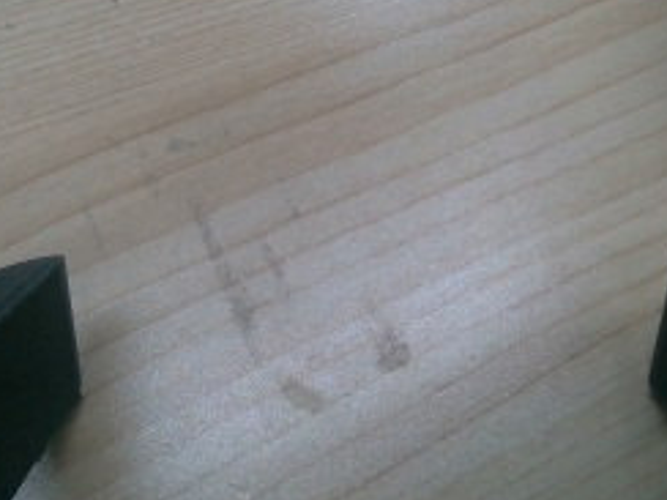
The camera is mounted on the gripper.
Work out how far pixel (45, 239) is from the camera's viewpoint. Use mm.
approx. 136 millimetres
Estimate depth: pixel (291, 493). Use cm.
approx. 12.1 centimetres
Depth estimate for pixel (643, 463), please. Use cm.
approx. 12.9 centimetres
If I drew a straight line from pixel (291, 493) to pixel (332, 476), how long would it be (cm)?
approx. 0.9 centimetres
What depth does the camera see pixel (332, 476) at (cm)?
approx. 12.3 centimetres
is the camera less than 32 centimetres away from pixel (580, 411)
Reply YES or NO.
YES
